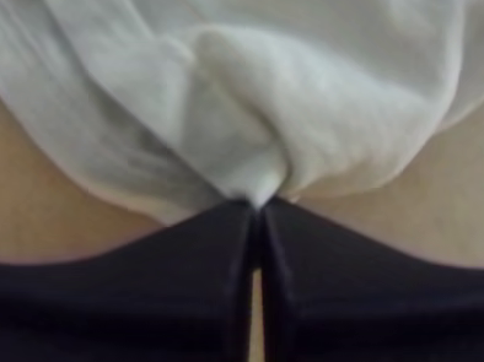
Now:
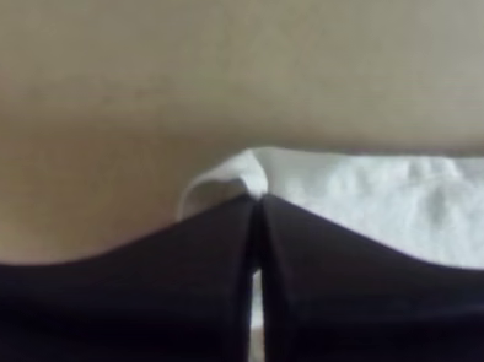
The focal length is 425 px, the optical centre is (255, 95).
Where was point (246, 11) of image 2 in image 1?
out of view
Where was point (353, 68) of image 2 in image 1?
out of view
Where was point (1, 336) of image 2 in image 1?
on the gripper
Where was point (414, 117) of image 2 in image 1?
out of view
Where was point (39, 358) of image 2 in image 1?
on the gripper
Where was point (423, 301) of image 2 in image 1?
on the gripper
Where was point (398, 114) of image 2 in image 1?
out of view
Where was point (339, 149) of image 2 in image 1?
out of view
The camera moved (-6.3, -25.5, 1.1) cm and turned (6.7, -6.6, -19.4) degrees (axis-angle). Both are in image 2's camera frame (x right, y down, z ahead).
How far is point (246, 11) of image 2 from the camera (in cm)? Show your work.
Same point in image 1: out of view, so can't triangulate
Depth: about 14.7 cm
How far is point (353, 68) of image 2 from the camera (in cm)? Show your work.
Same point in image 1: out of view, so can't triangulate
Depth: about 14.4 cm
